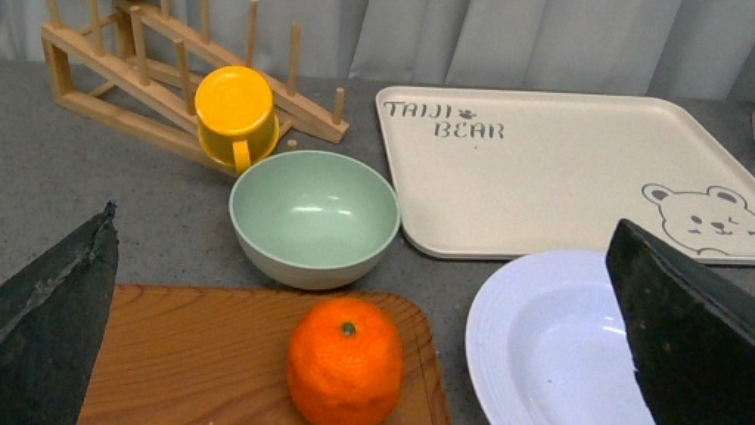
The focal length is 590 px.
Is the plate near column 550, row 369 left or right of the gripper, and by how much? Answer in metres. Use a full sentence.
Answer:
With respect to the gripper tips, the lateral displacement of the plate near column 550, row 369 is 0.165 m to the right.
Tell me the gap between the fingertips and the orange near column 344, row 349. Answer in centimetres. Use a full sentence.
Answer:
The gap from the gripper tips to the orange near column 344, row 349 is around 25.6 cm.
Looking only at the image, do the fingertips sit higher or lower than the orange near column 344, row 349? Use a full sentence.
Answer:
The fingertips are higher in the image.
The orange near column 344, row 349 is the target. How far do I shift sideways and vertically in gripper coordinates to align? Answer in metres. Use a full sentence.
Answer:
The alignment correction needed for the orange near column 344, row 349 in the end effector's frame is 0.013 m to the right and 0.209 m down.
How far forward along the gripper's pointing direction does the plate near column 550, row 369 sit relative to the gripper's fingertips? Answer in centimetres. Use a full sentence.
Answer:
Moving straight along its axis, the tool tip reaches the level of the plate near column 550, row 369 after 19.4 cm.
